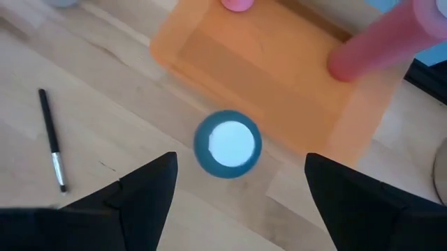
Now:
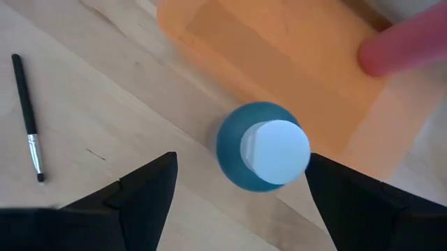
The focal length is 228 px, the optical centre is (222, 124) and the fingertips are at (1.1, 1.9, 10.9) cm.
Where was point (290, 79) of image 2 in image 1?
[270, 91]
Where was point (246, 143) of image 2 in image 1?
[208, 139]
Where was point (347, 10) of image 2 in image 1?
[313, 28]
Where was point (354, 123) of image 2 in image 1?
[331, 123]
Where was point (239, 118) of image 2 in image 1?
[209, 123]
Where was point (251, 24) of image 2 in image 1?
[233, 48]
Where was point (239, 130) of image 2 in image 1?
[209, 131]
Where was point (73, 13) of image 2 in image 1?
[85, 52]
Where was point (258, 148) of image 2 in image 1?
[215, 142]
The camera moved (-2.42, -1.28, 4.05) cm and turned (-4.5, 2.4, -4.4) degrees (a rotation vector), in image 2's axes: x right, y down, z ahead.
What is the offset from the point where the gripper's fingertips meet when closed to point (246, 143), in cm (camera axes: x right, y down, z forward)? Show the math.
Match in image 1: (208, 139)
Lens distortion: small
With the camera's turn undone = (208, 139) rotated by (4.5, -2.4, 4.4) degrees = (198, 120)
Parallax in x = 198 - 246 = -48 px
Pixels from centre = 198 - 222 = -24 px
Depth = (focal length · move right - pixels from centre · move ahead) / parallax = (228 · (-2.42) - (-24) · 4.05) / (-48) = (-551.76 - (-97.2)) / (-48) = -454.56 / (-48) = 9.5 cm
Right of the camera = (x - centre x) · depth / focal length = (246 - 222) · 9.5 / 228 = 1.0 cm
Down from the camera = (y - centre y) · depth / focal length = (143 - 124) · 9.5 / 228 = 0.8 cm
Offset = (right, down, depth) - fingertips = (1.0, 0.8, 9.5) - (1.1, 1.9, 10.9) = (-0.1, -1.1, -1.4) cm
Would the fingertips close on that exact spot? maybe
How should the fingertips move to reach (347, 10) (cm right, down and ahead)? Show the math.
Match in image 1: (313, 28)
Lens distortion: small
With the camera's turn undone = (313, 28) rotated by (4.5, -2.4, 4.4) degrees = (313, 15)
Parallax in x = 313 - 347 = -34 px
Pixels from centre = 313 - 222 = 91 px
Depth = (focal length · move right - pixels from centre · move ahead) / parallax = (228 · (-2.42) - 91 · 4.05) / (-34) = (-551.76 - 368.55) / (-34) = -920.31 / (-34) = 27.1 cm
Right of the camera ≈ 15.1 cm
Down from the camera ≈ -13.7 cm
Offset = (right, down, depth) - fingertips = (15.1, -13.7, 27.1) - (1.1, 1.9, 10.9) = (14.0, -15.6, 16.2) cm
Would the fingertips close on that exact spot? no
